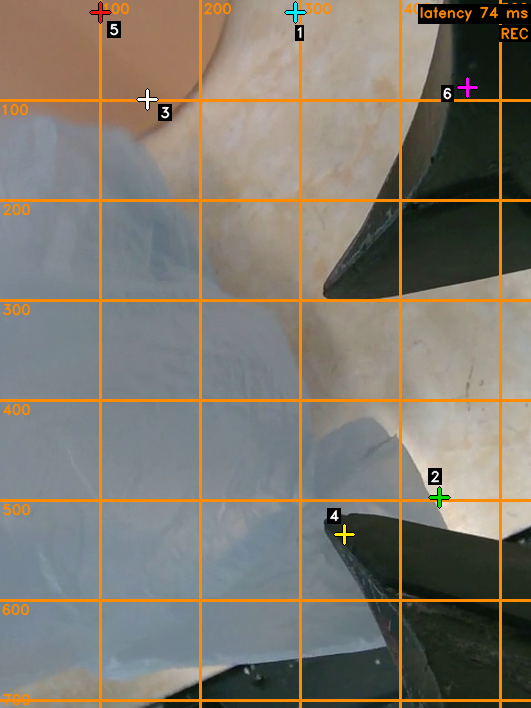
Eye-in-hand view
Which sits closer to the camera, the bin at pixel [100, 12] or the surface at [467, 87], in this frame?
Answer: the surface at [467, 87]
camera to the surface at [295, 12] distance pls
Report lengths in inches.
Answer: 12.6 inches
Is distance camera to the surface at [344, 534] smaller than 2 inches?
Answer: no
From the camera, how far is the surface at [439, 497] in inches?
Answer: 11.9 inches
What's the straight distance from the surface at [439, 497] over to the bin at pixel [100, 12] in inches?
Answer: 12.7 inches
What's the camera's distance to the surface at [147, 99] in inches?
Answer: 12.0 inches
